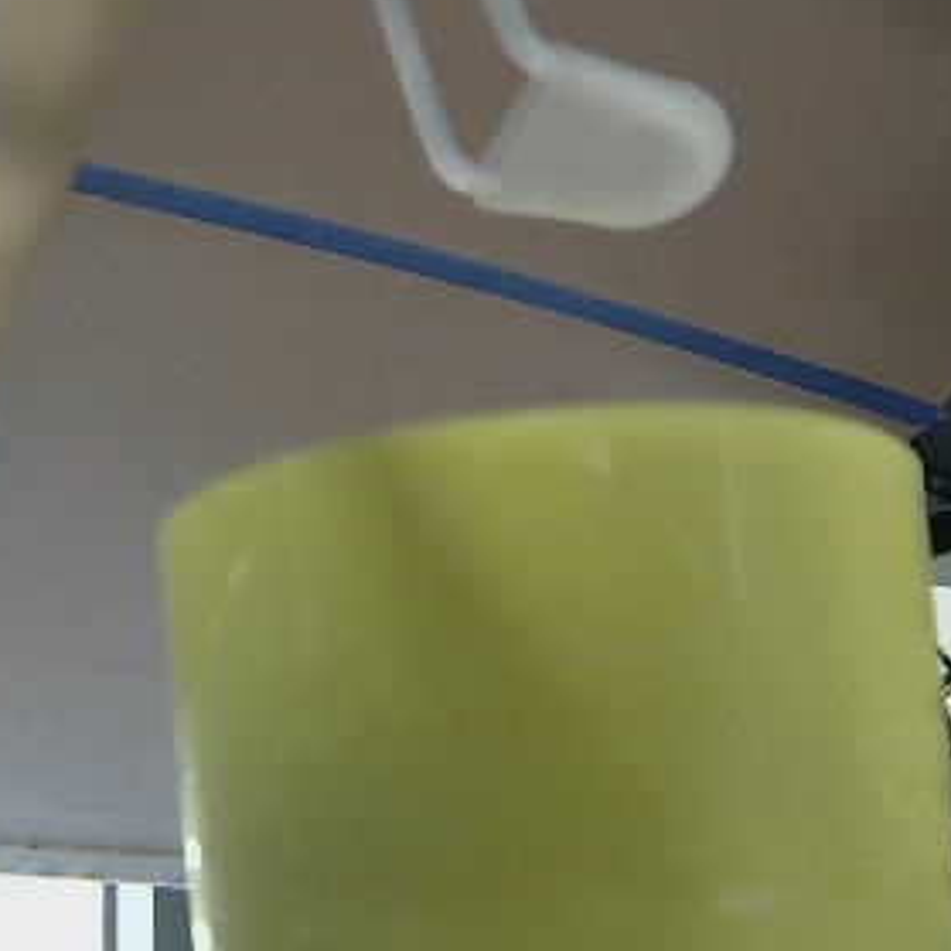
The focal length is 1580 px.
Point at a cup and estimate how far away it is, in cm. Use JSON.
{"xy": [564, 724], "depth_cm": 11.9}
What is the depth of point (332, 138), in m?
0.367
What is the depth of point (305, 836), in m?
0.125
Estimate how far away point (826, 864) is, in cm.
12.3
